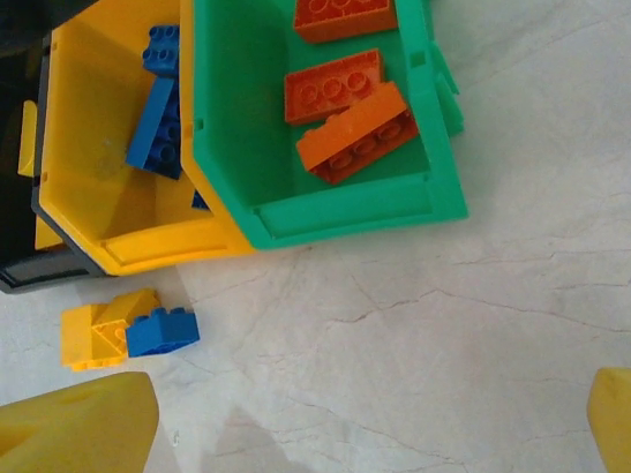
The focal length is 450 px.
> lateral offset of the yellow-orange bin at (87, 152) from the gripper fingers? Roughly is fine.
left: 18 centimetres
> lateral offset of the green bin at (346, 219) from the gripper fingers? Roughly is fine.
left: 1 centimetre
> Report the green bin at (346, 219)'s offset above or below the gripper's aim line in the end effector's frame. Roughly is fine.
down: 3 centimetres
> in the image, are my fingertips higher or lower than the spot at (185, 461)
higher
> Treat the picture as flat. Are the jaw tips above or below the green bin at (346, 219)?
below
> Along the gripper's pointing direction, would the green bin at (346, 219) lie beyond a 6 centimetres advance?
yep
